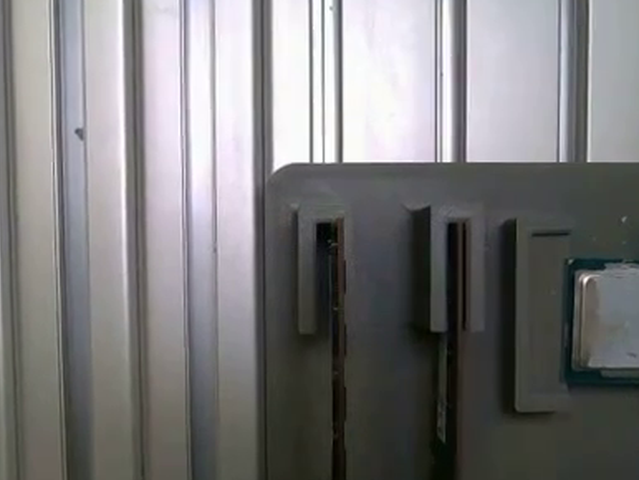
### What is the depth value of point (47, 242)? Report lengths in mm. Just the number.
199

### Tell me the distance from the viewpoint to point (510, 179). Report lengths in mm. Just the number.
202

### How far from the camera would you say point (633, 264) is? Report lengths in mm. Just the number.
194

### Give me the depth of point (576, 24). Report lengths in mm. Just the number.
215

